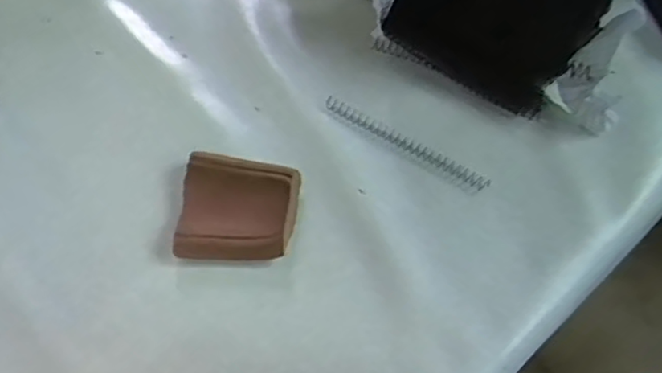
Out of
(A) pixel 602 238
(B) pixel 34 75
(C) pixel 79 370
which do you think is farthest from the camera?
(B) pixel 34 75

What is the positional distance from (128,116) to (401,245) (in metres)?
0.264

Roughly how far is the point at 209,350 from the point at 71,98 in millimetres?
267

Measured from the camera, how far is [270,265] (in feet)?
1.643

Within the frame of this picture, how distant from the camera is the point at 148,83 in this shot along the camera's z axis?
58.0 centimetres

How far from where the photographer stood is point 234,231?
19.38 inches

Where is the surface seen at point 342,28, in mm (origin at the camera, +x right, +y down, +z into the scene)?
(11, -145, 589)

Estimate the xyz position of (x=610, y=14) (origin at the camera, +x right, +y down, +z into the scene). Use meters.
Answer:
(0.217, -0.134, 0.499)

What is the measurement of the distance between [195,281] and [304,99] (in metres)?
0.187

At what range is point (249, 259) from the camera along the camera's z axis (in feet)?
1.629

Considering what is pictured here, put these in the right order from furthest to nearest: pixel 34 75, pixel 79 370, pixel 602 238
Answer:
pixel 34 75
pixel 602 238
pixel 79 370

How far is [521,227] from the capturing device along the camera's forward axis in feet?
1.699

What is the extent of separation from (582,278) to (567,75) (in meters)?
0.173

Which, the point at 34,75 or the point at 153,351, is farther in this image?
the point at 34,75

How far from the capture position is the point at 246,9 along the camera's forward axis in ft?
2.023

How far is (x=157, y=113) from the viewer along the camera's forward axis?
565 millimetres

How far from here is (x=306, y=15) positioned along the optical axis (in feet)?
1.987

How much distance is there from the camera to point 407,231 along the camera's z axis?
1.697 feet

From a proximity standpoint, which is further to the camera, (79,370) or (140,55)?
(140,55)

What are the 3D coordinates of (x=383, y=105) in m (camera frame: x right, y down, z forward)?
(0.046, -0.071, 0.566)

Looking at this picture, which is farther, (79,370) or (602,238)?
(602,238)

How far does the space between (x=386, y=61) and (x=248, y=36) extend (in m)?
0.134

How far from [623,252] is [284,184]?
28.1cm
